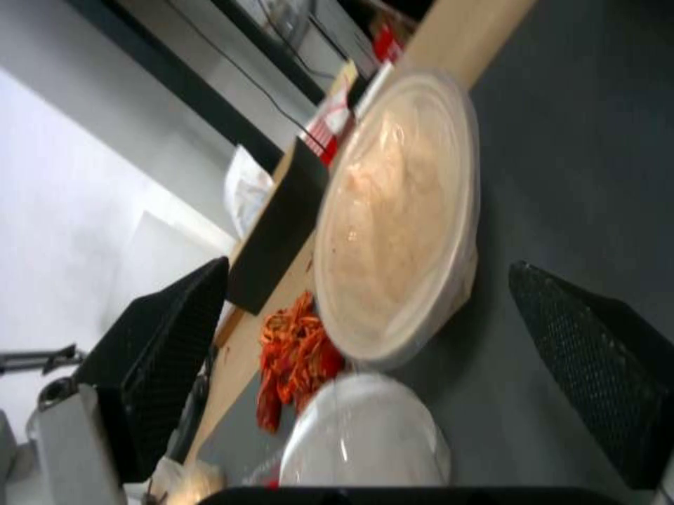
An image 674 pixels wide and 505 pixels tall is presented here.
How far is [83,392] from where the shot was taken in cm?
6.8

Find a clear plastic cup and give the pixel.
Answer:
[365,439]

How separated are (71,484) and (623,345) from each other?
0.113m

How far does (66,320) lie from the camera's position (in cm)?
95.0

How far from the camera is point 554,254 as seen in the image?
238 millimetres

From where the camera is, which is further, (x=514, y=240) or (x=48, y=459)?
(x=514, y=240)

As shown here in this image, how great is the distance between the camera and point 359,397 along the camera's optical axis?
209 millimetres

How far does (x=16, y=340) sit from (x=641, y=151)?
1.418m

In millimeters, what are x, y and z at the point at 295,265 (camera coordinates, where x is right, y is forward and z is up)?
(-83, 639, -18)

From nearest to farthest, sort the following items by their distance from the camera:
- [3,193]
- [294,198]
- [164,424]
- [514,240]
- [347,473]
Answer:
[164,424], [347,473], [514,240], [294,198], [3,193]

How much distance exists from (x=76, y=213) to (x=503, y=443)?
3.078 ft

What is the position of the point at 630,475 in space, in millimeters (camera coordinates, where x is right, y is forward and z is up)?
(64, 75, -37)

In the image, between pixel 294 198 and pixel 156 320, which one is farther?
pixel 294 198

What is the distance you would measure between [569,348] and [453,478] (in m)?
0.148

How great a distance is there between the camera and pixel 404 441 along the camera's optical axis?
195mm

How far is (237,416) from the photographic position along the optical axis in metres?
0.547

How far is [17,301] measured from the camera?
0.937m

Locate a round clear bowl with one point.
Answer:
(400,217)

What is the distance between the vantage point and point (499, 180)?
1.061 ft
